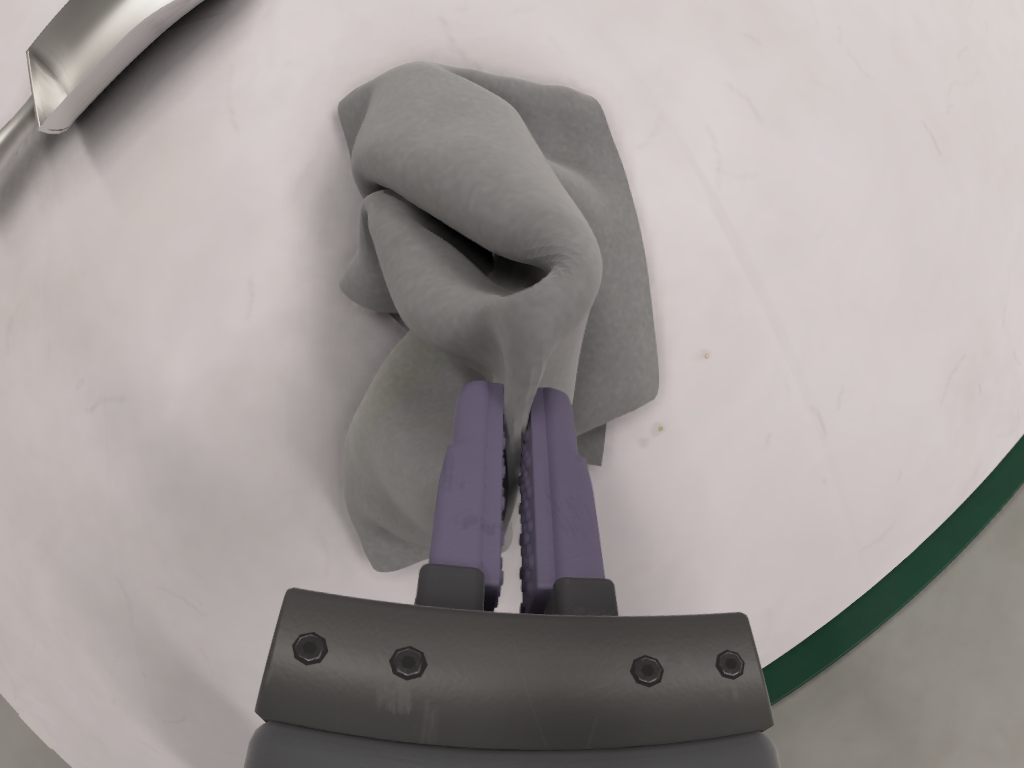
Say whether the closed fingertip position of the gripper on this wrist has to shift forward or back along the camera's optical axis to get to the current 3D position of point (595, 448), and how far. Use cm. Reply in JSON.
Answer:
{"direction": "forward", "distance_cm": 10.0}

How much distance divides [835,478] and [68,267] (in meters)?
0.44

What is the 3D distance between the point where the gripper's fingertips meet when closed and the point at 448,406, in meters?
0.05

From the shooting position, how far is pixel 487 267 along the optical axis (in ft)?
0.62

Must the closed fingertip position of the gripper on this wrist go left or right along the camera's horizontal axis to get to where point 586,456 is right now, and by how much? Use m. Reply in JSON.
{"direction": "right", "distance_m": 0.033}

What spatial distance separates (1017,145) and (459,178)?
1.290 feet

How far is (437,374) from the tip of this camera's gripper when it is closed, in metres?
0.07

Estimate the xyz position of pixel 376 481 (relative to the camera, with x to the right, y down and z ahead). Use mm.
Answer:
(-50, 36, 183)

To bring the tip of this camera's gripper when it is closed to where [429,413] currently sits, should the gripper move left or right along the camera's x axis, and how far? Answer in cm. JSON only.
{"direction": "left", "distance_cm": 2.8}

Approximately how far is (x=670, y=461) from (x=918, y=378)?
0.550 feet

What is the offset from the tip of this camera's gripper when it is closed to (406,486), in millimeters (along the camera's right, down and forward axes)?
(-31, 24, 20)

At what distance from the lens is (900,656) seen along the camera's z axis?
921mm

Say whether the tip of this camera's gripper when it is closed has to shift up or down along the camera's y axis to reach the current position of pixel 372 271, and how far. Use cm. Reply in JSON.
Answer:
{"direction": "up", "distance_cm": 4.9}

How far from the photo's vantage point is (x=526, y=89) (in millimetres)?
188

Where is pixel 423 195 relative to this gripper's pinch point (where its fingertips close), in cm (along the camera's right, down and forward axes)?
(-2.5, -6.0, 0.8)

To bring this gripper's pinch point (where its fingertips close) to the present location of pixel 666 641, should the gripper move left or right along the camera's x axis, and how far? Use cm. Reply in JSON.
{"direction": "right", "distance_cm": 2.2}

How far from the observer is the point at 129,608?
0.24 meters

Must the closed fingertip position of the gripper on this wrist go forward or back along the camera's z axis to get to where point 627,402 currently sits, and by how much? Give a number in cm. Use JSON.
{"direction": "forward", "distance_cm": 8.2}

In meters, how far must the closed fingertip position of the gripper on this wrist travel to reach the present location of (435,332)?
0.03

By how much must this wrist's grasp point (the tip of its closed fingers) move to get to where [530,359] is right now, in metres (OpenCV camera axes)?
(0.004, -0.012, -0.021)
